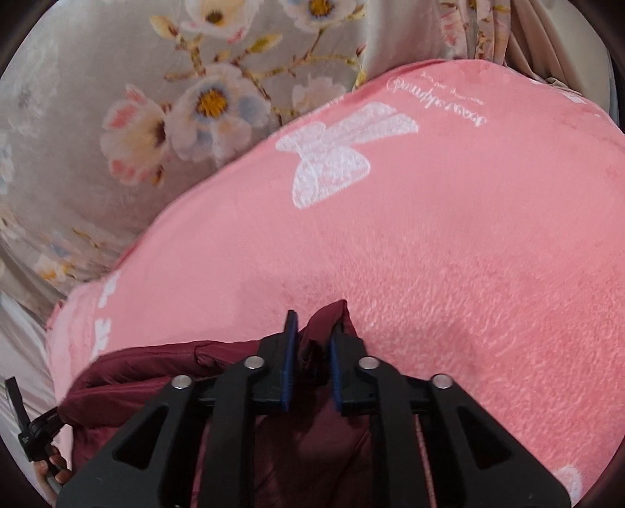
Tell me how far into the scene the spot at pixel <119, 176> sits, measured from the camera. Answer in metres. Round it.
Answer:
0.37 m
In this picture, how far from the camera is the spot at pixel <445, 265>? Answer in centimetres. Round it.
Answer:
16 cm
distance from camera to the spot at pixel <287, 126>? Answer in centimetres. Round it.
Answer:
47 cm
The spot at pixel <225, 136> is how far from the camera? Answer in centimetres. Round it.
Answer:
45 cm
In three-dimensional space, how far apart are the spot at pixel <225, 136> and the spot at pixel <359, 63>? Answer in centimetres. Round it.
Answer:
33 cm
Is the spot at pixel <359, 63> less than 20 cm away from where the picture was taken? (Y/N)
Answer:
N
